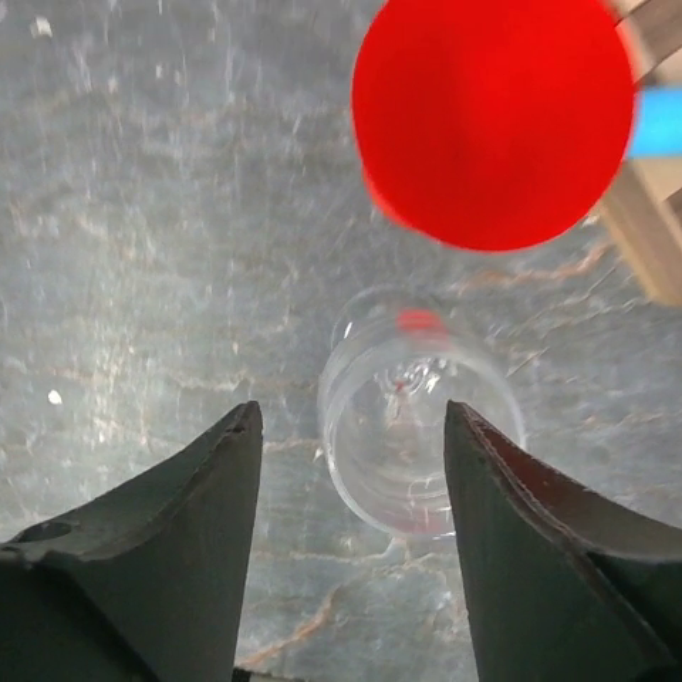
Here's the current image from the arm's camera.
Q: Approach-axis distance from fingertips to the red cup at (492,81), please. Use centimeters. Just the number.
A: 9
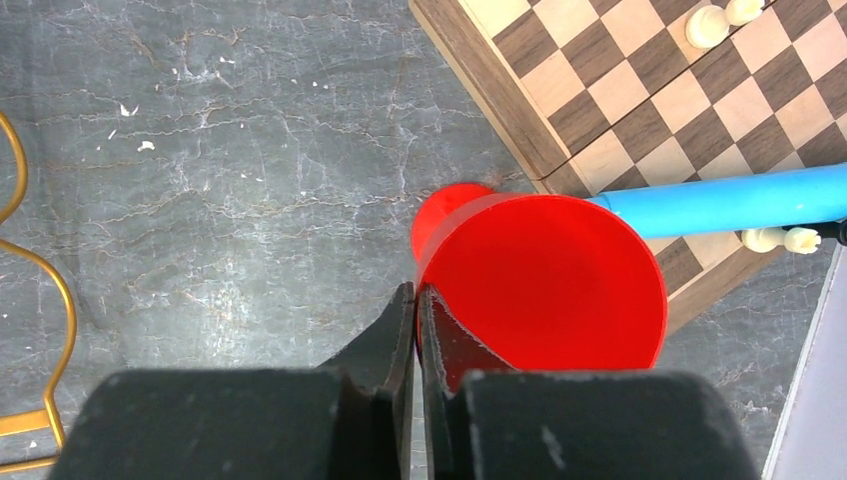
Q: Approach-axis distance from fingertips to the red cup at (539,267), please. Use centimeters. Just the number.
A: 1
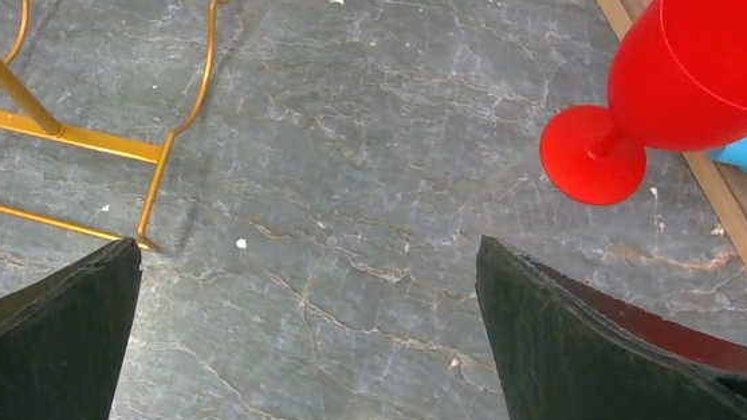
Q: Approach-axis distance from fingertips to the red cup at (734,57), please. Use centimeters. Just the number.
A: 16
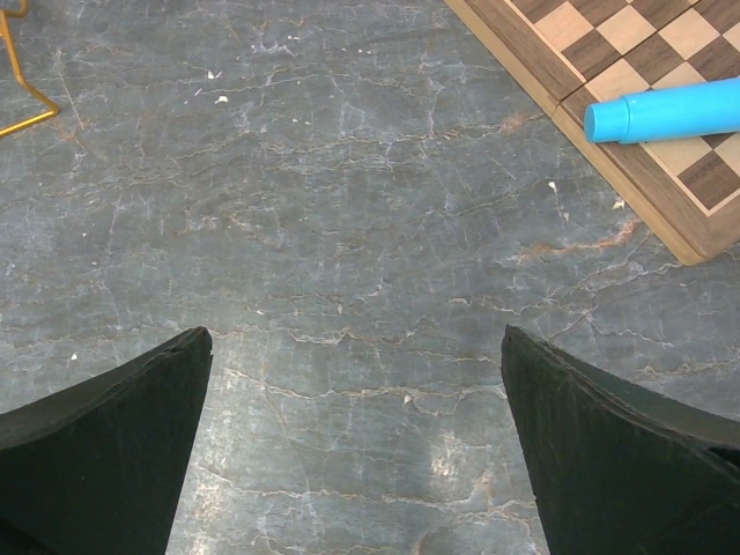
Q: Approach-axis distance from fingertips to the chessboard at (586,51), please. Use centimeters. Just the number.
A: 27
